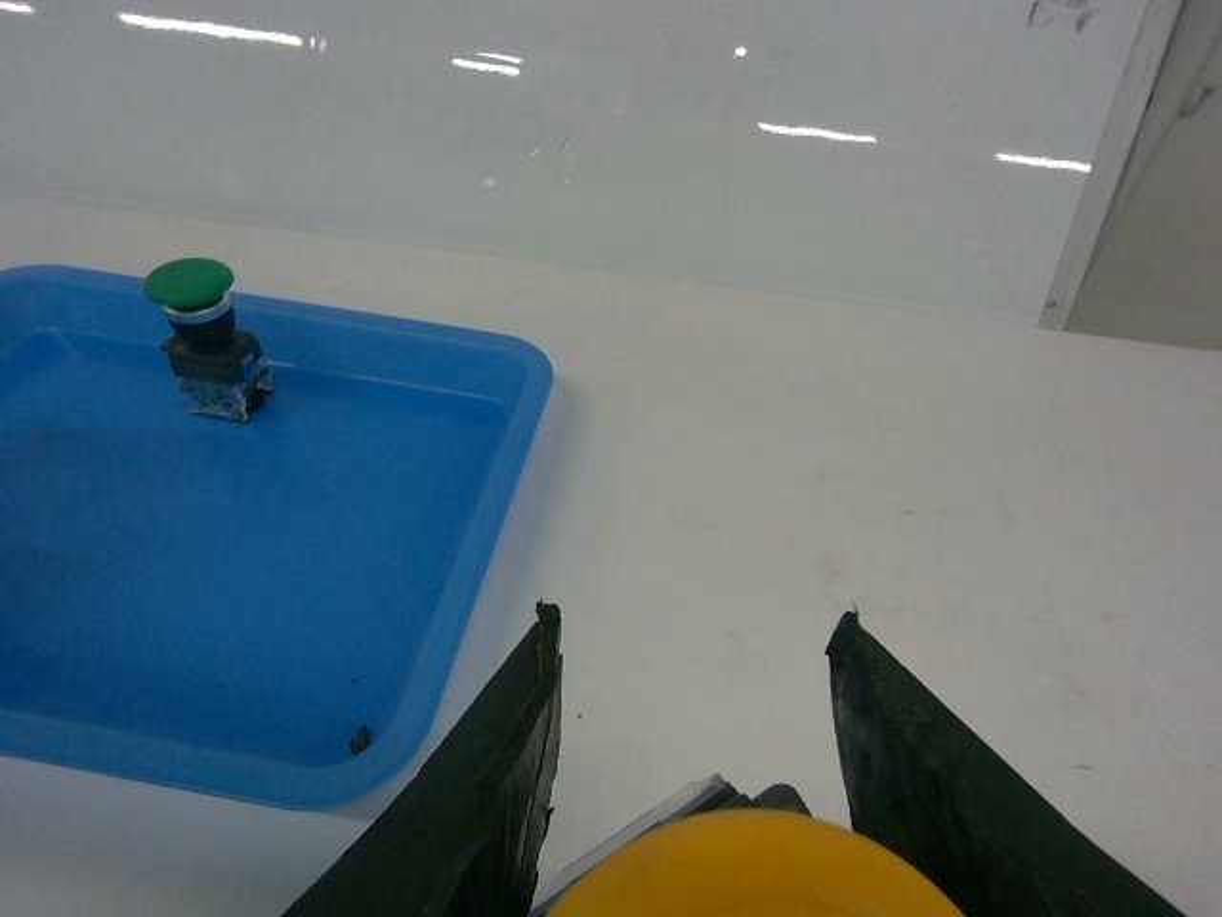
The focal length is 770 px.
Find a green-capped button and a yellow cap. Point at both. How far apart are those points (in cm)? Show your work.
Green-capped button: pixel (188, 285), depth: about 35.0 cm
Yellow cap: pixel (739, 860), depth: about 6.1 cm
Offset across the image: about 24.1 cm
Depth offset = 35.0 - 6.1 = 28.9 cm
Distance = sqrt(offset across the image^2 + depth offset^2) = sqrt(24.1^2 + 28.9^2) = 37.6 cm
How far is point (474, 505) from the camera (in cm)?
37.0
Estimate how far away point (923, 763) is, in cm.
7.5
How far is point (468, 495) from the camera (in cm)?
37.5
